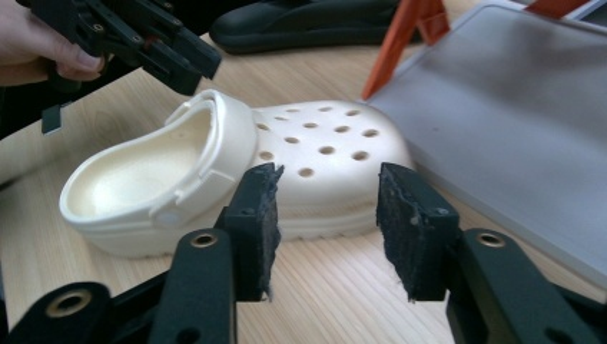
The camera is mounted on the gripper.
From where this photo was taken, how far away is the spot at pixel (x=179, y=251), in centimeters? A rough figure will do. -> 6 centimeters
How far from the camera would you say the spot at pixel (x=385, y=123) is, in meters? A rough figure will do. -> 0.21 meters
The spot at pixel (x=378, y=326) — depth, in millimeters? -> 195 millimeters
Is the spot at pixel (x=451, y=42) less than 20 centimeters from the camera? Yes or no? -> no
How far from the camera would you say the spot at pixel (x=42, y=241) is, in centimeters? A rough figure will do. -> 27 centimeters
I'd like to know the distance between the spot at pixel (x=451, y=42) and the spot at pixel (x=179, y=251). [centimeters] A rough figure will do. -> 36 centimeters
